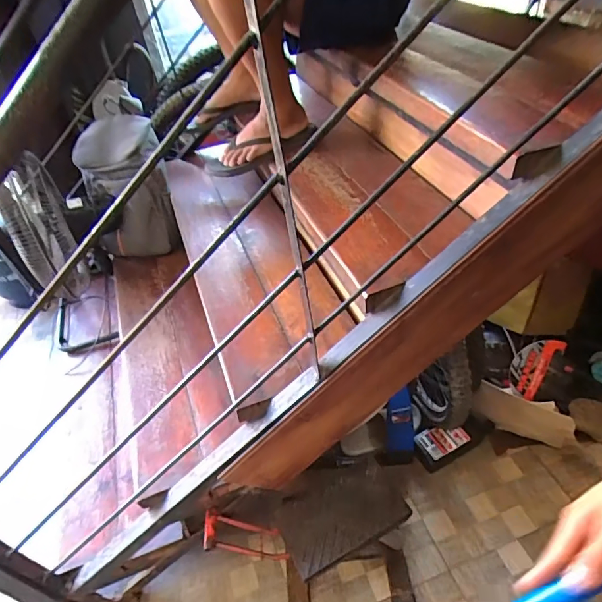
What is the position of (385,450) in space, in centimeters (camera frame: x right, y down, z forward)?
(24.9, 44.0, 132.4)

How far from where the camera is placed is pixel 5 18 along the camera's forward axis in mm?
1418

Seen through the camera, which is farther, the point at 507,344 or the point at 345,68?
the point at 507,344

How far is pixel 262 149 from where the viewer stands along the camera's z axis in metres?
1.12

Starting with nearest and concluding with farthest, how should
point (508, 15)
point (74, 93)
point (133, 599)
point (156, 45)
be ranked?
point (133, 599) < point (508, 15) < point (74, 93) < point (156, 45)

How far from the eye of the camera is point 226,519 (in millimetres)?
1043

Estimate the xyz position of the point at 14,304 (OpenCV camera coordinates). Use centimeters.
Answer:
(-126.8, 1.6, 199.7)

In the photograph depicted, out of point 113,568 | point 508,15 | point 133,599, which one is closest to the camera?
point 113,568

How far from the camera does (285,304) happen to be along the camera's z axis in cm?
102.5

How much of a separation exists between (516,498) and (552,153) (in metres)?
0.96

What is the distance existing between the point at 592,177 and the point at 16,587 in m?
1.25

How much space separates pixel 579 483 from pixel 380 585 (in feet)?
2.00

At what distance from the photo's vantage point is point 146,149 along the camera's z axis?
1392 mm

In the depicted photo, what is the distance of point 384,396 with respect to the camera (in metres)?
0.90

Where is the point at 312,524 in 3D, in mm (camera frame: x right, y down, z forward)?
(25, 484, 976)

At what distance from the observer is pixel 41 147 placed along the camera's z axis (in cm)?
158.8

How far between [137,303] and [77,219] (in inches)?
11.99

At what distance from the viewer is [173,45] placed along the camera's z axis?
1.85m

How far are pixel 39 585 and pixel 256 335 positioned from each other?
26.94 inches

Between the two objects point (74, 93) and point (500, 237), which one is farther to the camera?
point (74, 93)

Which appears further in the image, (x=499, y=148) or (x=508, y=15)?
(x=508, y=15)

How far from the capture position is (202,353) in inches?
48.06

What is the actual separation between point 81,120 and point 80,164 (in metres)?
0.33
